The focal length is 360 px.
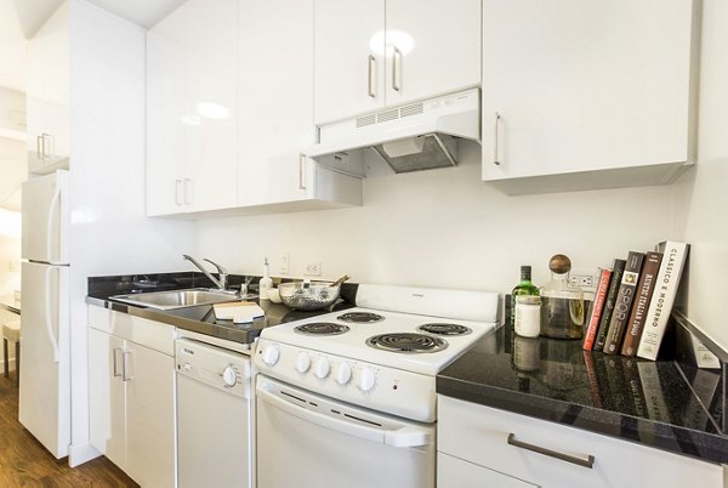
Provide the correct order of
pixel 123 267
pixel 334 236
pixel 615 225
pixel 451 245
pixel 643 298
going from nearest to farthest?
pixel 643 298 → pixel 615 225 → pixel 451 245 → pixel 334 236 → pixel 123 267

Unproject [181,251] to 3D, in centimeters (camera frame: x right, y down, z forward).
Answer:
(-126, 5, 252)

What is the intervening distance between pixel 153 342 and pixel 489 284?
4.71 ft

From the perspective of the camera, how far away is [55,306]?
1968mm

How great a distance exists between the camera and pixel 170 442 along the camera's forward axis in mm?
1510

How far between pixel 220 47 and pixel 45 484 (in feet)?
7.77

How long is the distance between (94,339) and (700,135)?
263 cm

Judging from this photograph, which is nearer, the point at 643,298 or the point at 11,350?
the point at 643,298

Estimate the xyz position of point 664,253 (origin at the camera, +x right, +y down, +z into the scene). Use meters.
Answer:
(0.78, 0.02, 0.95)

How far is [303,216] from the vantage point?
1997 millimetres

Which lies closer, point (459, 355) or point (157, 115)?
point (459, 355)

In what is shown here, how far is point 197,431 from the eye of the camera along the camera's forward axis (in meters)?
1.40

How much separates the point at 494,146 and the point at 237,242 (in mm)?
1768

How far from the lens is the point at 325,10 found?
144cm

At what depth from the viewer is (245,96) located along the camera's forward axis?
5.71 ft

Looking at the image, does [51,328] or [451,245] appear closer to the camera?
[451,245]

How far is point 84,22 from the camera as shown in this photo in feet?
6.73

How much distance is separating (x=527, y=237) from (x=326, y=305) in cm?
86

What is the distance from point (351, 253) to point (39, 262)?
185 cm

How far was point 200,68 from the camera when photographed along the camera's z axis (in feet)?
6.40

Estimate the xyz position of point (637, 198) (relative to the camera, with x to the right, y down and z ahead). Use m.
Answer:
(0.86, -0.14, 1.15)

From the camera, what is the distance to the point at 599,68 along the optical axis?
0.93 m

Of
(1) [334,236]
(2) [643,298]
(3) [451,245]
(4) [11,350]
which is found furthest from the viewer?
(4) [11,350]
